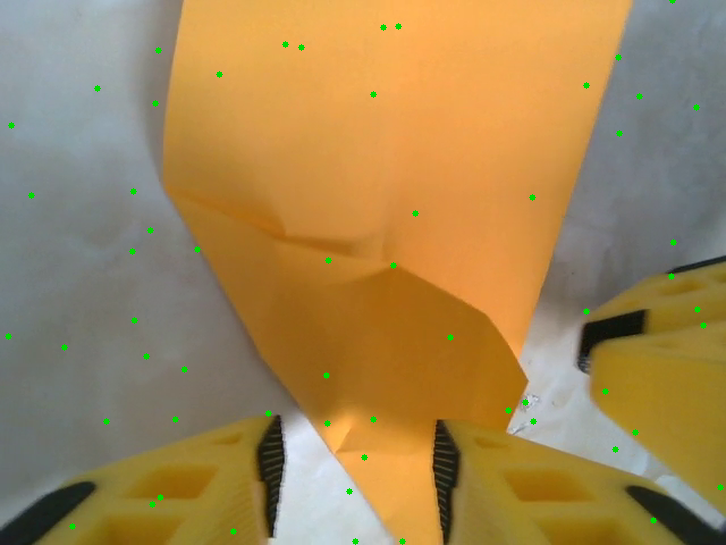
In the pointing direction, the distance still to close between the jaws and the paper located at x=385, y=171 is 43 millimetres.
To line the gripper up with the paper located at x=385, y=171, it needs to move 7 millimetres to the right.
